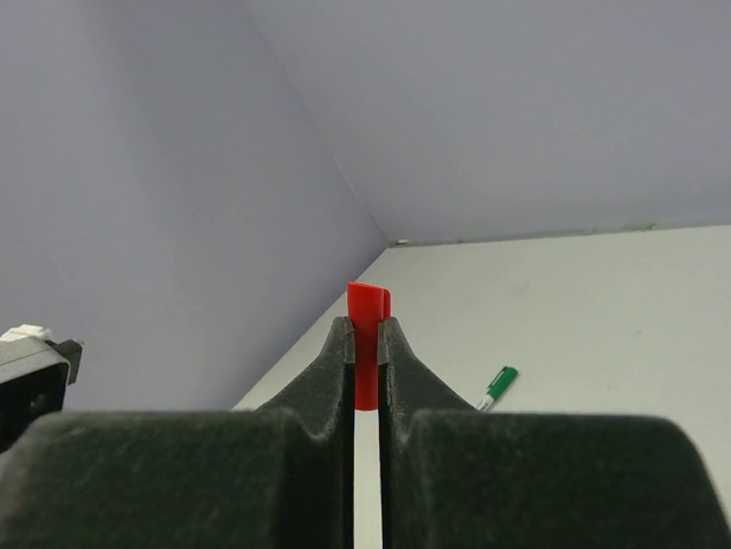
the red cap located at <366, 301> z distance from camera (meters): 0.142
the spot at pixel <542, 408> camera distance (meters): 0.432
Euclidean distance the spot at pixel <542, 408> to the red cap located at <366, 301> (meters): 0.353
